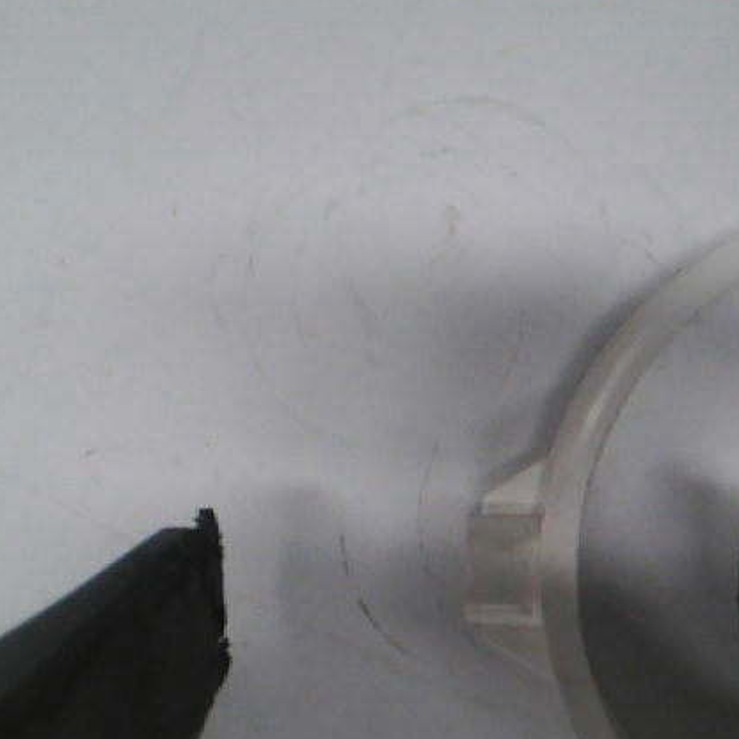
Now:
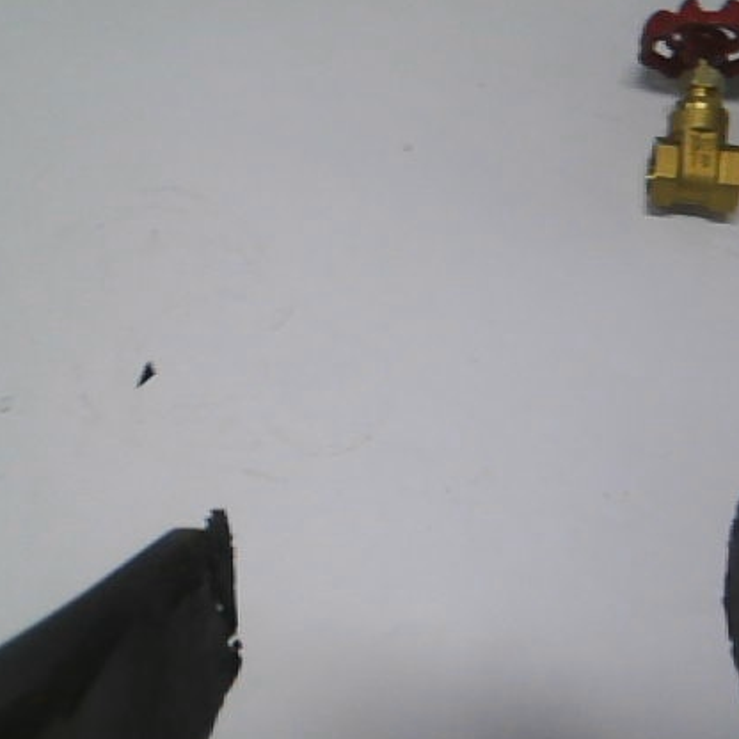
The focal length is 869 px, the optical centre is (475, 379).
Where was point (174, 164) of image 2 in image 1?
[483, 52]
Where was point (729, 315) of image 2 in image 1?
out of view
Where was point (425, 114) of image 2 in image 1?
out of view
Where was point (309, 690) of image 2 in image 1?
out of view
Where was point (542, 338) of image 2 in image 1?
out of view
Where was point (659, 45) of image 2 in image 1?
out of view
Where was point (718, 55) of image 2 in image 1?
out of view
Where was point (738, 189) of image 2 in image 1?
out of view
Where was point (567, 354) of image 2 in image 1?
out of view
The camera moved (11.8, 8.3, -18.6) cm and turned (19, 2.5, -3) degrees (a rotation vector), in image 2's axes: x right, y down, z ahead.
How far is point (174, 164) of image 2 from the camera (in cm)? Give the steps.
In image 1: (483, 52)
Lens distortion: small
With the camera's turn undone = (483, 52) rotated by (-19, -2.5, 3) degrees = (454, 354)
Shift in x = 454 - 174 = 280 px
Pixels from centre = 454 - 475 = -21 px
Depth = (focal length * move right - pixels from centre * move ahead) / shift = (869 * 11.8 - (-21) * (-18.6)) / 280 = (10254.2 - 390.6) / 280 = 9863.6 / 280 = 35.2 cm
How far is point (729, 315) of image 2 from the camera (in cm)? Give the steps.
In image 1: out of view, so can't triangulate
Depth by eye ≈ 33.7 cm
